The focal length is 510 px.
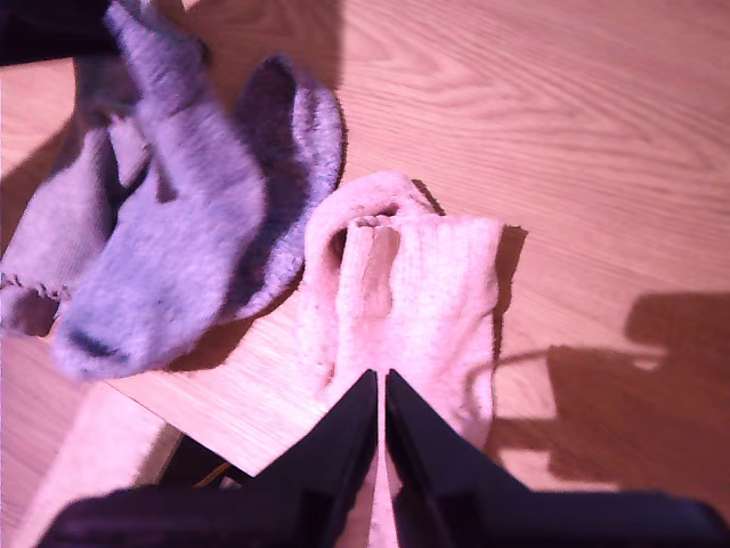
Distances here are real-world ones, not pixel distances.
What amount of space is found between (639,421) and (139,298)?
0.937ft

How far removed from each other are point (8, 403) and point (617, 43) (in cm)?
142.9

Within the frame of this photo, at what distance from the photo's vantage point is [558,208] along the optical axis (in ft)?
1.012

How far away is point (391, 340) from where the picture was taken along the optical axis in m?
0.283

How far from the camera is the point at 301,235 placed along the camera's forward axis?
1.061 feet

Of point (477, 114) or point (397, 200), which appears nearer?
point (397, 200)

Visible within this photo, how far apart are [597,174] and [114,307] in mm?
293

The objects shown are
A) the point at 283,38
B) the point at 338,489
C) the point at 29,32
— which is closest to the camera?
the point at 338,489

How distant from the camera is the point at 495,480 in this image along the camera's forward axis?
8.0 centimetres

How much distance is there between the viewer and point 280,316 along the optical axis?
32.8 cm

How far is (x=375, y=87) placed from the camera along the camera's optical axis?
0.345 meters

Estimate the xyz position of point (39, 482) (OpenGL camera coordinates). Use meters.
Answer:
(-0.758, -0.467, -1.174)

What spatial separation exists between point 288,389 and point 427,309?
0.105 meters

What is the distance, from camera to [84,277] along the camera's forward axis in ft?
1.057

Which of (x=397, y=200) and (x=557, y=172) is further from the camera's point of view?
(x=557, y=172)

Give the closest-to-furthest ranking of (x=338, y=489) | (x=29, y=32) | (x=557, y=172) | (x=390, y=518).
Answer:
(x=338, y=489), (x=29, y=32), (x=390, y=518), (x=557, y=172)

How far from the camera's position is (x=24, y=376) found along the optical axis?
1.235 m

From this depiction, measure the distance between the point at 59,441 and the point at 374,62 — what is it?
1214mm

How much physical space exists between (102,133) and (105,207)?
5.1 cm

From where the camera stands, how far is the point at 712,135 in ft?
0.982

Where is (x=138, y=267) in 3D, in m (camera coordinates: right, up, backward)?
(-0.138, 0.005, -0.305)

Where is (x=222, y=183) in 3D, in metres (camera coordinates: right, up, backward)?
(-0.084, 0.052, -0.288)
